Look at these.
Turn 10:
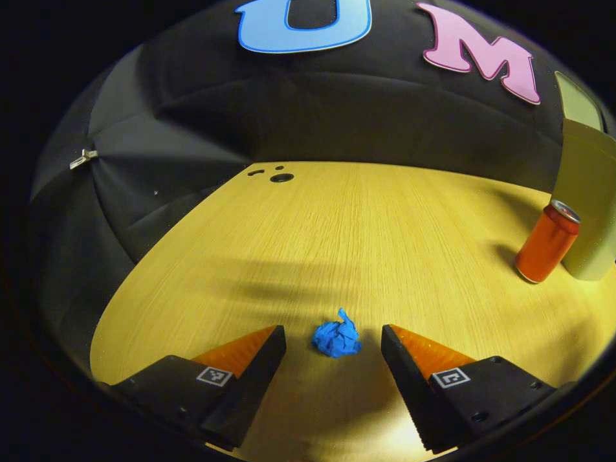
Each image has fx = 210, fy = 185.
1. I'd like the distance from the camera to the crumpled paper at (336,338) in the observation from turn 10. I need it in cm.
13.9
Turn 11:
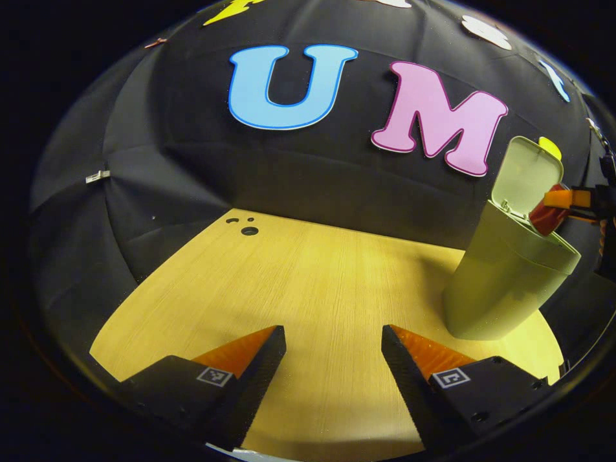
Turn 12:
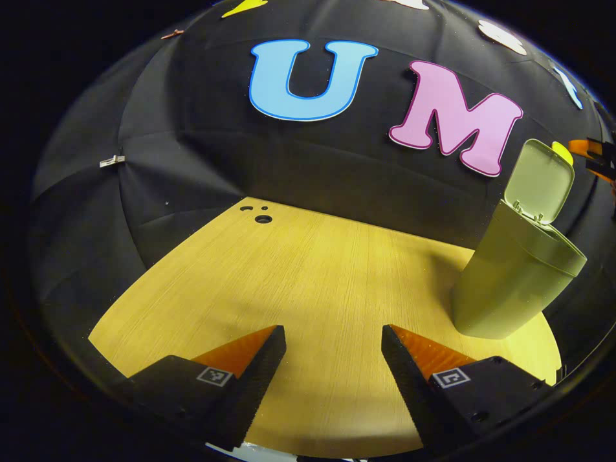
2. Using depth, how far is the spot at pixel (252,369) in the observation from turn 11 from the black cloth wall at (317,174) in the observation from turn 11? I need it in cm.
53.9
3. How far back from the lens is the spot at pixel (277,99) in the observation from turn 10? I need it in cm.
36.9
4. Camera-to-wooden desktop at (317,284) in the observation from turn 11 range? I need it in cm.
44.8
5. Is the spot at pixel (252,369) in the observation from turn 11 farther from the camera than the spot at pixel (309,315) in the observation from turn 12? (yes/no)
no
